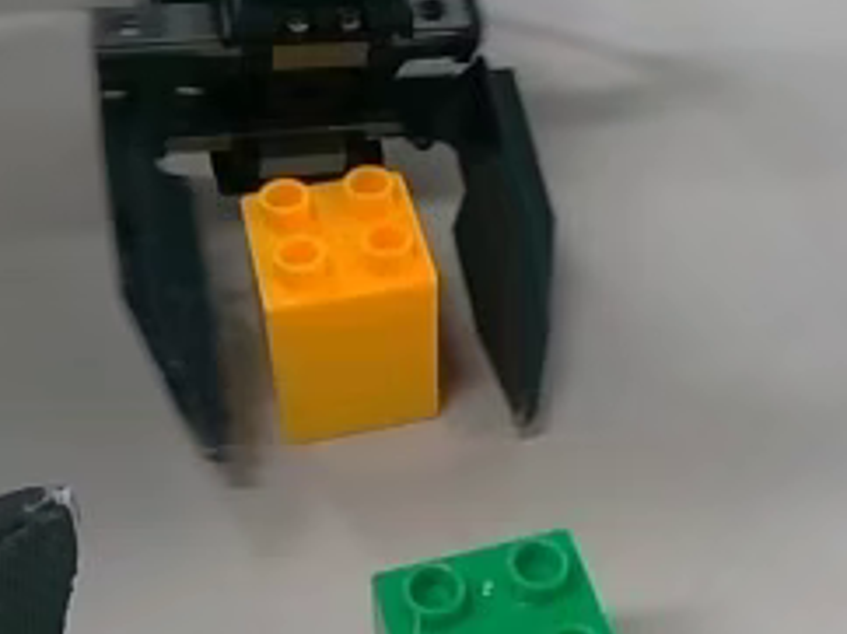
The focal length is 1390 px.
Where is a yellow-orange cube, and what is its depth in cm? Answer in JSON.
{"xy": [344, 267], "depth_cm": 23.9}
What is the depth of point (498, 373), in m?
0.267
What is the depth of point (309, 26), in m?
0.249
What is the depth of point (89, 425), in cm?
26.3
